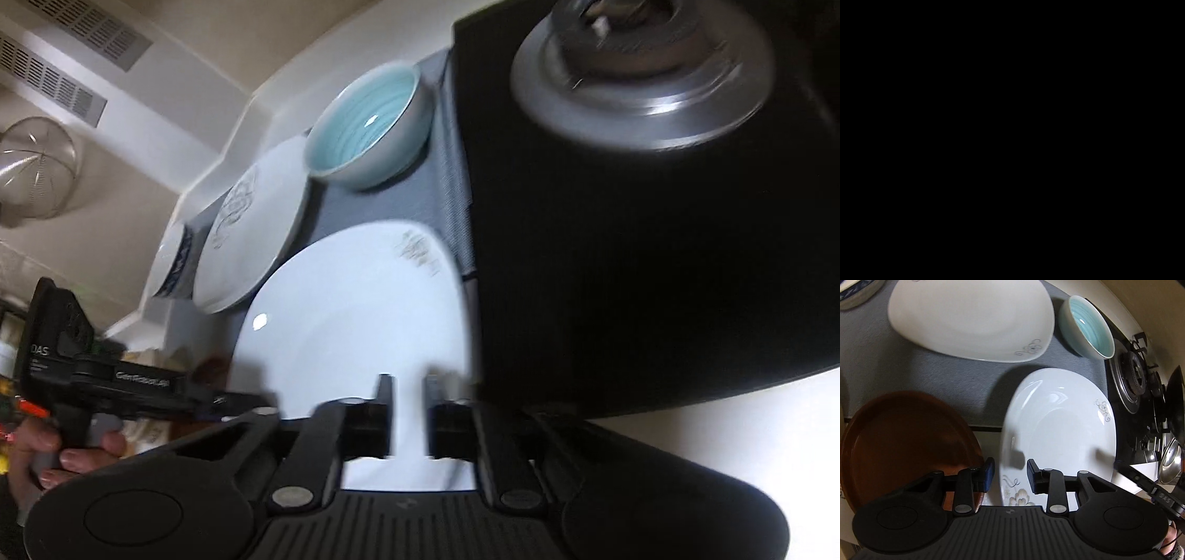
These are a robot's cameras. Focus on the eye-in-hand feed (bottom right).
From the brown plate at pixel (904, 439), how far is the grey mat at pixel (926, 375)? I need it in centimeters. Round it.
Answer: ~6 cm
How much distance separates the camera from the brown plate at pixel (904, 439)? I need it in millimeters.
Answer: ~119 mm
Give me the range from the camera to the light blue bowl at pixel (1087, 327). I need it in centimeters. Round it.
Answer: ~24 cm
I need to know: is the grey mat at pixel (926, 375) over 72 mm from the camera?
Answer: Yes
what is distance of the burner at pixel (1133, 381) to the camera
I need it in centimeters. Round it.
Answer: ~29 cm
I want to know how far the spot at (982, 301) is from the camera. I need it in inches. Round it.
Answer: ~6 in
